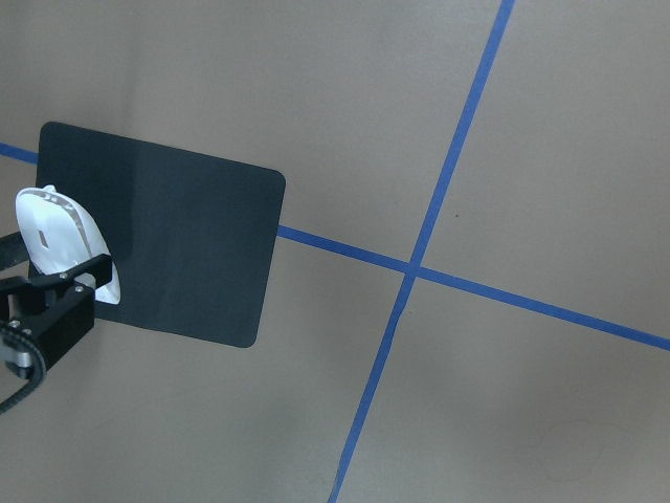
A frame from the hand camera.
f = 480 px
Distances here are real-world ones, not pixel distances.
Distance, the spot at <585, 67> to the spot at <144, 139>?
around 373 millimeters
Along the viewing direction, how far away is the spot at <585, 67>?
around 397 millimeters
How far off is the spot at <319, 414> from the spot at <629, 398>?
around 292 millimeters
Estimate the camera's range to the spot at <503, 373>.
around 448 millimeters
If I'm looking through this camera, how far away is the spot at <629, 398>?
around 452 millimeters
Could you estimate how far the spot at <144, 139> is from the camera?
around 411 millimeters
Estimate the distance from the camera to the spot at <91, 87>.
around 403 millimeters
